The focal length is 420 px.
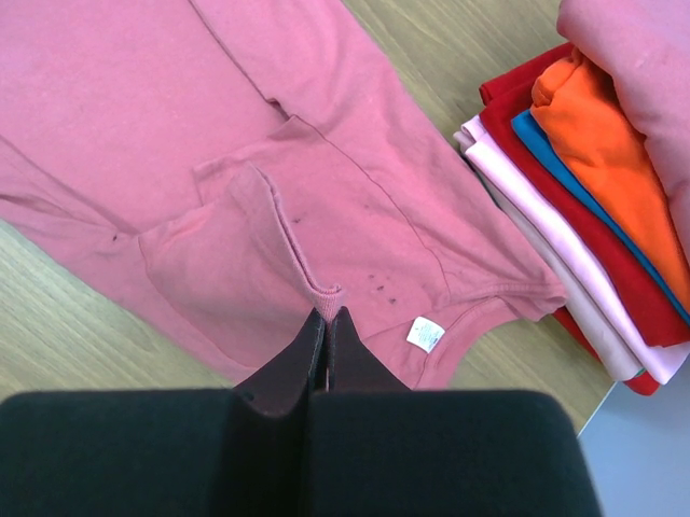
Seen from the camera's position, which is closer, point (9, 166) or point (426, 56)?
point (9, 166)

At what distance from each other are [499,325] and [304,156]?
0.779 feet

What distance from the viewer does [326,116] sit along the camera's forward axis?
1.173 feet

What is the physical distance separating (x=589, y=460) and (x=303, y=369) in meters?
0.430

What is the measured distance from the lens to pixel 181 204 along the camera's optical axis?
1.100ft

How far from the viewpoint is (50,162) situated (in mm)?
325

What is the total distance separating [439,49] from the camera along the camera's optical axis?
0.399 m

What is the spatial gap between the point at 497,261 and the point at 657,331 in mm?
127

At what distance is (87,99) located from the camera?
0.328 metres

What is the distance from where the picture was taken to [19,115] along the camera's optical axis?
1.050ft

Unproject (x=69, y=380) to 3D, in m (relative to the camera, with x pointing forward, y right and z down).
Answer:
(0.321, -0.213, 0.092)

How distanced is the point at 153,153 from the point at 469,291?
285 millimetres

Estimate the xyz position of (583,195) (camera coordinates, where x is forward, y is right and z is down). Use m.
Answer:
(0.300, 0.168, -0.047)

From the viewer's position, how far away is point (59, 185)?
327 mm

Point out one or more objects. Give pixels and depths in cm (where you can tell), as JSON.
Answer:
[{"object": "white neck tag", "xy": [426, 335], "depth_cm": 37.4}, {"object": "ribbed collar", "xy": [325, 289]}]

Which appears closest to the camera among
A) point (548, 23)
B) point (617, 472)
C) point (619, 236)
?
point (619, 236)

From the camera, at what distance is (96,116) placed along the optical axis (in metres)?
0.329

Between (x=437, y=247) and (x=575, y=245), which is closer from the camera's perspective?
(x=575, y=245)
